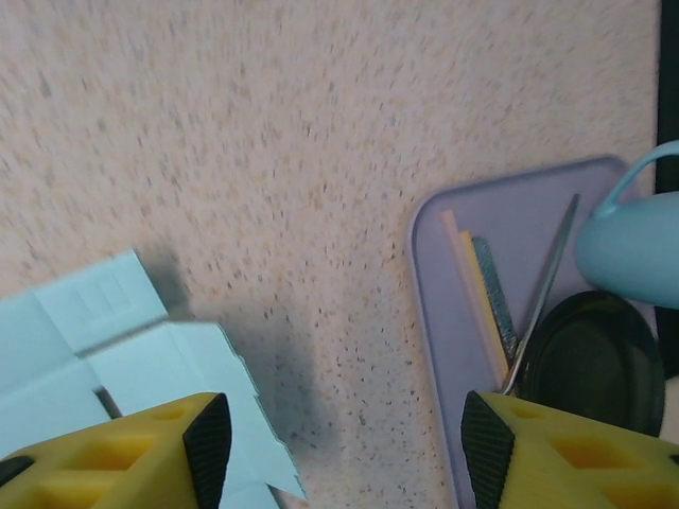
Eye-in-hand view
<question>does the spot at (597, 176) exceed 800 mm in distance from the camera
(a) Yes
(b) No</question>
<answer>(b) No</answer>
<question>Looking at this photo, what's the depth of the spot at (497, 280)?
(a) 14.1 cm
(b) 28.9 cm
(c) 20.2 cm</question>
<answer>(b) 28.9 cm</answer>
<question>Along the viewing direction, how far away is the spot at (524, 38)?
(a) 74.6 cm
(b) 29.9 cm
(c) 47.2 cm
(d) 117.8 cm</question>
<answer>(b) 29.9 cm</answer>
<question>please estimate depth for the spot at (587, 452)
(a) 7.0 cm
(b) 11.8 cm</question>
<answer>(a) 7.0 cm</answer>
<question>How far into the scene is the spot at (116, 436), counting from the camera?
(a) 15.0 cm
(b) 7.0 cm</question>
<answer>(b) 7.0 cm</answer>
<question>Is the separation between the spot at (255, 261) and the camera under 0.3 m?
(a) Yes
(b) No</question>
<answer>(a) Yes</answer>
